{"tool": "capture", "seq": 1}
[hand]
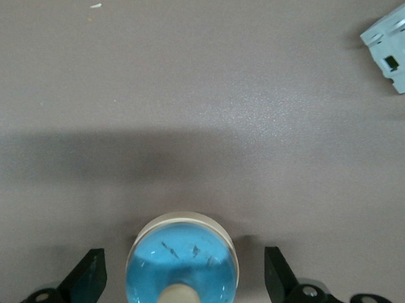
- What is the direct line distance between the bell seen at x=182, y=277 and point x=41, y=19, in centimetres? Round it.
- In the real scene, the bell seen at x=182, y=277 and point x=41, y=19 are separated by 16cm, point to point.
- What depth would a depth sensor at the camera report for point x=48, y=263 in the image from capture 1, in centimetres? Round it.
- The camera is separated from point x=48, y=263 in the image from capture 1 by 16cm.
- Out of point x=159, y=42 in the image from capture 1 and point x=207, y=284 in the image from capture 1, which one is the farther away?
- Of point x=159, y=42 in the image from capture 1 and point x=207, y=284 in the image from capture 1, the more distant from the viewpoint is point x=159, y=42 in the image from capture 1.
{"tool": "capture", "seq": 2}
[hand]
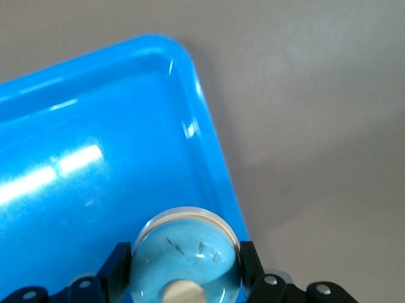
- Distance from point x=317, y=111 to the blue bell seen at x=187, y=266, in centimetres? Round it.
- The distance from the blue bell seen at x=187, y=266 to point x=317, y=111 is 19cm.
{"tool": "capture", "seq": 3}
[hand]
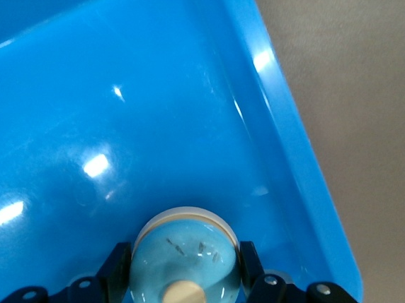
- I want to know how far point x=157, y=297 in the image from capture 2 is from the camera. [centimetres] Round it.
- Point x=157, y=297 in the image from capture 2 has a depth from the camera of 13cm.
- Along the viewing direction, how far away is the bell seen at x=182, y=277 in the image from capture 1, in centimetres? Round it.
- The range from the camera to the bell seen at x=182, y=277 in the image from capture 1 is 13cm.
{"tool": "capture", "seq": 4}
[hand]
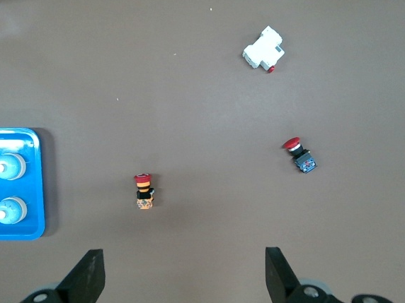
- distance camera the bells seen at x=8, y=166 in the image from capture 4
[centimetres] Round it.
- The z-distance from the camera to the bells seen at x=8, y=166 in the image from capture 4 is 62cm.
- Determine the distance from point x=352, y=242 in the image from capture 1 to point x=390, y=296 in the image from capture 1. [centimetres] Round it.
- distance from point x=352, y=242 in the image from capture 1 to point x=390, y=296 in the image from capture 1 is roughly 4cm
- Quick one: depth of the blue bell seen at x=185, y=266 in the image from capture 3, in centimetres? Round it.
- The z-distance from the camera to the blue bell seen at x=185, y=266 in the image from capture 3 is 13cm.
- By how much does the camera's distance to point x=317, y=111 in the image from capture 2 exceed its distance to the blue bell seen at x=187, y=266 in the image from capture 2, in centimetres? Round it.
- Behind the blue bell seen at x=187, y=266 in the image from capture 2, at a greater camera distance, sits point x=317, y=111 in the image from capture 2, by 12cm.
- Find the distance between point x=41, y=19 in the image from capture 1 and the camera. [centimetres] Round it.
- The distance from the camera to point x=41, y=19 in the image from capture 1 is 15cm.
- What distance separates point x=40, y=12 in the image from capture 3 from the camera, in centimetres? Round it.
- Along the camera's viewing axis, point x=40, y=12 in the image from capture 3 is 16cm out.
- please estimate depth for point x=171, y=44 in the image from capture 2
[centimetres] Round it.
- Point x=171, y=44 in the image from capture 2 appears at a camera distance of 22cm.
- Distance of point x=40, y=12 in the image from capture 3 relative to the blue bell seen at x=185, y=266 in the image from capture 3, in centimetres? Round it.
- The distance of the blue bell seen at x=185, y=266 in the image from capture 3 from point x=40, y=12 in the image from capture 3 is about 17cm.
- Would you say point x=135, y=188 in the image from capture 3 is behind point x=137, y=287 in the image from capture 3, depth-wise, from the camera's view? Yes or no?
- Yes
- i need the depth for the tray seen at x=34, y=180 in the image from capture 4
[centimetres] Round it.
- In camera coordinates, the tray seen at x=34, y=180 in the image from capture 4 has a depth of 66cm.
